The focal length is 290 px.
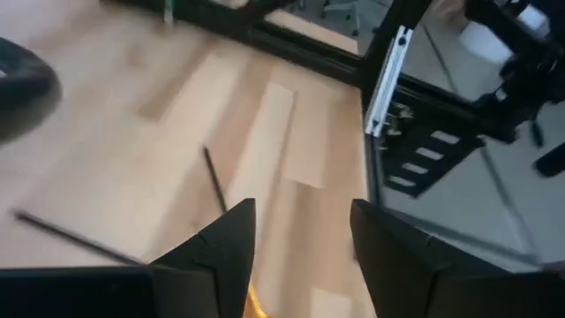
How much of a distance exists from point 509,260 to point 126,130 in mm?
1836

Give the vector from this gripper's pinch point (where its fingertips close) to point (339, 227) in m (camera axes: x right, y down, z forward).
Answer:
(0.042, 0.043, 0.161)

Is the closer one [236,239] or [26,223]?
[236,239]

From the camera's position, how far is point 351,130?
381mm

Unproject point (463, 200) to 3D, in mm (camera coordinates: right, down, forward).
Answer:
(1038, 227, 1647)

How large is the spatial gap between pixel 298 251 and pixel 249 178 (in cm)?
8.3

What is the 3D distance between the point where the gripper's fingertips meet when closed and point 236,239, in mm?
43

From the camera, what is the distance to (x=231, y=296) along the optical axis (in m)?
0.071

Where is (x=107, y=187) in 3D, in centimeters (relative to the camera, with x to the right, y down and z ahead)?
(-14.1, 2.1, 22.7)

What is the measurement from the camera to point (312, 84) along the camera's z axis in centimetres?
42.9

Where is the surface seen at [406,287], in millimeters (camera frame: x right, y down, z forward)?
(30, 31, 70)

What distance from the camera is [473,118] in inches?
18.83

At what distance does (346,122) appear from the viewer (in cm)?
39.0

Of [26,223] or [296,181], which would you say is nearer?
[26,223]

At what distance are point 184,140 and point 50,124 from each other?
4.44 inches

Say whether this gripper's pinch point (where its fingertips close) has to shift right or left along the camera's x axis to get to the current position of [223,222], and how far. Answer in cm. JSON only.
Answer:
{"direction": "left", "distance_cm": 2.7}

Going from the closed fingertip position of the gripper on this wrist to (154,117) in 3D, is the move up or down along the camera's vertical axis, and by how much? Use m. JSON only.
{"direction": "up", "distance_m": 0.065}

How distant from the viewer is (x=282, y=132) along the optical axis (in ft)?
1.100

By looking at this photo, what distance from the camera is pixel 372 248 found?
0.087 metres

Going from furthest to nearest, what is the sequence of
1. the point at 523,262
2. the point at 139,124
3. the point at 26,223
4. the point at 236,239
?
the point at 523,262, the point at 139,124, the point at 26,223, the point at 236,239

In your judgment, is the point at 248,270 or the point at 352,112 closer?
the point at 248,270

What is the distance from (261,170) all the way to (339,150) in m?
0.108

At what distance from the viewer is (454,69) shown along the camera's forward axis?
8.370ft

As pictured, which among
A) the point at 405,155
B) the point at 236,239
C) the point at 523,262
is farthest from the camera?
the point at 523,262

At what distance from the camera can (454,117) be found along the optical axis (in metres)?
0.474

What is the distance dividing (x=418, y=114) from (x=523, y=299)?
490mm

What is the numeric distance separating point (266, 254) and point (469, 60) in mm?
3420
